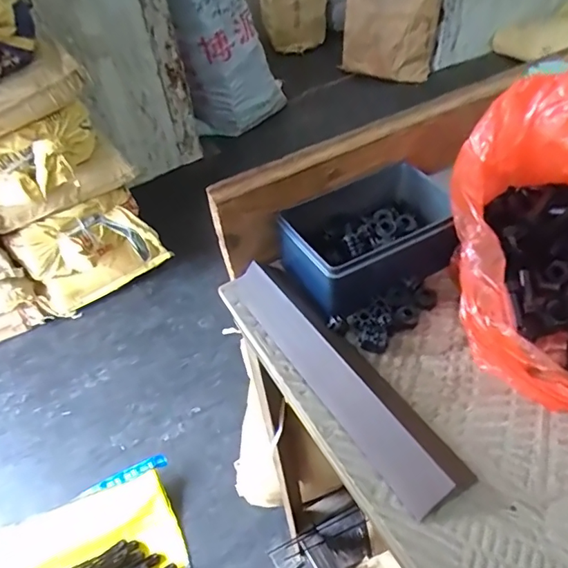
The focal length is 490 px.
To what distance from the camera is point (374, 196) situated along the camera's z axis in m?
0.492

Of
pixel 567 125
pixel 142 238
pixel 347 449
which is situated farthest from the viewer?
pixel 142 238

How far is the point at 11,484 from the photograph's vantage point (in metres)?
1.237

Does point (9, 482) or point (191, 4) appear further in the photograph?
point (191, 4)

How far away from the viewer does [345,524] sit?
977 millimetres

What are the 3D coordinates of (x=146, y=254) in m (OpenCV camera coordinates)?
(-0.425, -0.090, 1.523)

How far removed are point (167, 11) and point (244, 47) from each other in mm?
507

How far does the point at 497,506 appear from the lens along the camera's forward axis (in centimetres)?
30.9

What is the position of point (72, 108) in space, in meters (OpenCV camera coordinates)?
(-0.572, -0.473, 1.334)

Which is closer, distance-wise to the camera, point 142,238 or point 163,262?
point 142,238

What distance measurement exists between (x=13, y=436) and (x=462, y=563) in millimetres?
1382

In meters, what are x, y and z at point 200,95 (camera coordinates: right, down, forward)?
(-0.364, -0.819, 2.141)

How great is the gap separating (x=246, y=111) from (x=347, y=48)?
2.500 feet

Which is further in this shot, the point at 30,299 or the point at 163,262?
the point at 163,262

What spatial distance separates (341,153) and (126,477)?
0.979m

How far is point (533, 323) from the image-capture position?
412 mm

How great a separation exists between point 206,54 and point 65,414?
149.4 cm

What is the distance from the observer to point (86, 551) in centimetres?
107.9

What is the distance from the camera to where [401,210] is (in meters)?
0.485

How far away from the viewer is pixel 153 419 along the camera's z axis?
130.1 centimetres

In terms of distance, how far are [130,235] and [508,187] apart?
49.69 inches

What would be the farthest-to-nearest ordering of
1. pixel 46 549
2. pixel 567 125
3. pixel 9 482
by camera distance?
pixel 9 482 → pixel 46 549 → pixel 567 125

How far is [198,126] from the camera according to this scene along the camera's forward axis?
7.297ft
